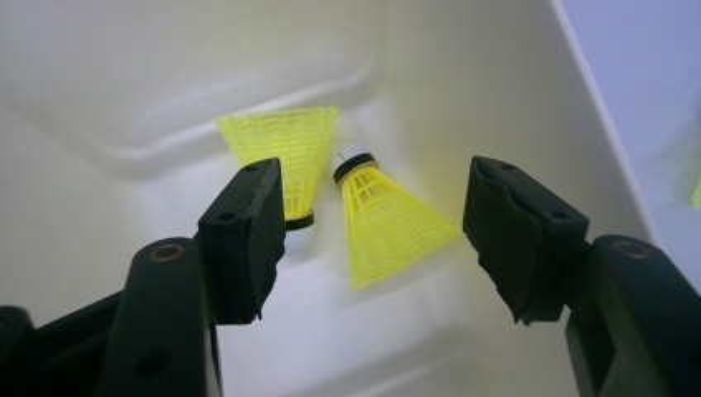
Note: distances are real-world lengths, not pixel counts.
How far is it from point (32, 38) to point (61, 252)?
0.13 meters

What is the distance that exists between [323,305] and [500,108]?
17.2 cm

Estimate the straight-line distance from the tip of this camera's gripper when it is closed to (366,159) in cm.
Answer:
9.3

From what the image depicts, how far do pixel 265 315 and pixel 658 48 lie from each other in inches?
12.60

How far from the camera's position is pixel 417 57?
238mm

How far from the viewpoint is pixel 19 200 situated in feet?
0.69

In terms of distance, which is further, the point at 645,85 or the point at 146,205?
the point at 645,85

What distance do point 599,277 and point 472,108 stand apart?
18.8cm

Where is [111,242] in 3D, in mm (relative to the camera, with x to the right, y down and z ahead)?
(-142, 26, 211)

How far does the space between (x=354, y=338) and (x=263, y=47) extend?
0.19 metres

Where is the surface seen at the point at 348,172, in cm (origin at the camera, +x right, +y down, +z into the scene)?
(-0.1, -1.4, 19.8)

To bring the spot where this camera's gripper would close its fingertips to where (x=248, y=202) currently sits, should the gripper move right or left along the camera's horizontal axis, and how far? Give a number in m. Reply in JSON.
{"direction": "left", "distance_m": 0.029}

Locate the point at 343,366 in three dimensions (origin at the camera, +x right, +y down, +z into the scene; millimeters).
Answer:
(-4, 100, 213)

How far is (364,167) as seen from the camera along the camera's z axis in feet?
0.65

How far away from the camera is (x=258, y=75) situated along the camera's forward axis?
22.4 centimetres

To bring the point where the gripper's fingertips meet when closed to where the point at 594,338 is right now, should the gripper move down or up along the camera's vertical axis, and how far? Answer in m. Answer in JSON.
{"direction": "down", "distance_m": 0.032}

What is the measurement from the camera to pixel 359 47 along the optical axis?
0.23m

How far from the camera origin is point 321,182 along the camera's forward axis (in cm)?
22.2

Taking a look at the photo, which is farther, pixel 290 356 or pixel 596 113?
pixel 596 113

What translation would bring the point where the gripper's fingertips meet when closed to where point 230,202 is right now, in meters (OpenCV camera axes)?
(-0.033, 0.006, -0.024)

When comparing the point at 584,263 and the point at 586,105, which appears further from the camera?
the point at 586,105

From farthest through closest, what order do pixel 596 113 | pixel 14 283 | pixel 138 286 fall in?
pixel 596 113, pixel 14 283, pixel 138 286

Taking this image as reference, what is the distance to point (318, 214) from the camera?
220mm

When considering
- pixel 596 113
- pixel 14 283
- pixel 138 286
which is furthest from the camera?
pixel 596 113

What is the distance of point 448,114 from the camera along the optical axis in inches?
9.28

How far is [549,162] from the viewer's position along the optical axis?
23.7 cm

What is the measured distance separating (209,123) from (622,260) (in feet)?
0.70
